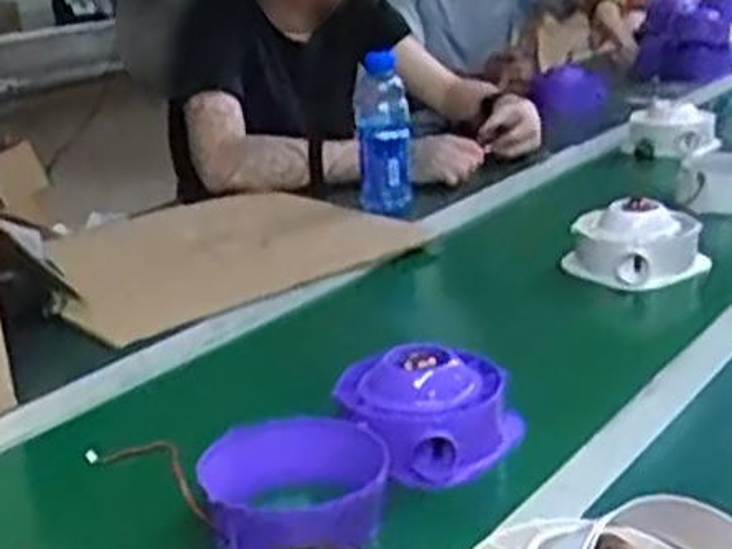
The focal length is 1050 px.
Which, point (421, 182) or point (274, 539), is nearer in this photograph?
point (274, 539)

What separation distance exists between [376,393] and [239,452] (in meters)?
0.111

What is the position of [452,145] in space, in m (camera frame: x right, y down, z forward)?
(0.117, -0.174, 1.433)

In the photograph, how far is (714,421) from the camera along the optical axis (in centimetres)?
79.5

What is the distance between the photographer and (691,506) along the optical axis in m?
0.521

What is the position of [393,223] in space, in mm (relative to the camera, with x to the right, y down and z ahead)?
(34, -65, 1343)

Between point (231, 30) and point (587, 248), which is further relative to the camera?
point (231, 30)

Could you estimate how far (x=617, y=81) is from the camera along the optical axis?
5.716 feet

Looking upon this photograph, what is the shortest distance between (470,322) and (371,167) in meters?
0.332

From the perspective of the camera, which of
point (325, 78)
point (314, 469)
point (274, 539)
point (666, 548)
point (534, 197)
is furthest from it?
point (325, 78)

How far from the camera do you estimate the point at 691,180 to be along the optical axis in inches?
53.40

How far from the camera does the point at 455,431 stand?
2.491 ft

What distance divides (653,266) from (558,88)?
93.2cm

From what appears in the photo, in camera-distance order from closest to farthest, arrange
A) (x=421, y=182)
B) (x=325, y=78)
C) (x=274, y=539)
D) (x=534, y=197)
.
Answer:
1. (x=274, y=539)
2. (x=534, y=197)
3. (x=421, y=182)
4. (x=325, y=78)

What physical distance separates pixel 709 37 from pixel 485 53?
17.34 inches

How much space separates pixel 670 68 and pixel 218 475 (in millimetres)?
1766

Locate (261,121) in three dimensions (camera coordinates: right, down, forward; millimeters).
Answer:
(-168, -246, 1690)

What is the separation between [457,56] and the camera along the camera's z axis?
91.17 inches

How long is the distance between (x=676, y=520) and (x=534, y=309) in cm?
88.1

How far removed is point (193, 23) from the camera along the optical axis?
5.408ft

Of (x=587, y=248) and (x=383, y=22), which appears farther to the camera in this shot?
(x=383, y=22)

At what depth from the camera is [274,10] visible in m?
1.739

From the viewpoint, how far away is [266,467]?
765mm
